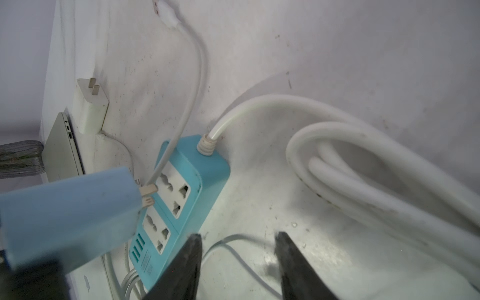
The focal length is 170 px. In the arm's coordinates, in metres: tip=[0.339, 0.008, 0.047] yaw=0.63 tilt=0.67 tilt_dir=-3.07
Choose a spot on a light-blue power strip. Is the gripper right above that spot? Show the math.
Light-blue power strip: at (204, 171)
Spot straight below the gripper: (264, 215)
Gap right in the picture ≈ -0.034 m
Gap up in the picture ≈ 0.033 m
Picture right, in the arm's axes = (cos(yaw), sin(yaw)) = (cos(0.63), sin(0.63)) = (0.808, 0.589)
Picture up, in the arm's axes = (-sin(yaw), cos(yaw)) = (-0.589, 0.808)
Move = gap right × picture right + gap up × picture up = -0.034 × (0.808, 0.589) + 0.033 × (-0.589, 0.808) = (-0.047, 0.007) m
Target = tip + move = (0.339, 0.008) + (-0.047, 0.007) = (0.292, 0.015) m
Distance to move = √((-0.047)² + 0.007²) = 0.048 m
Lined up (within 0.02 m)? 0.048 ≥ 0.02, so no
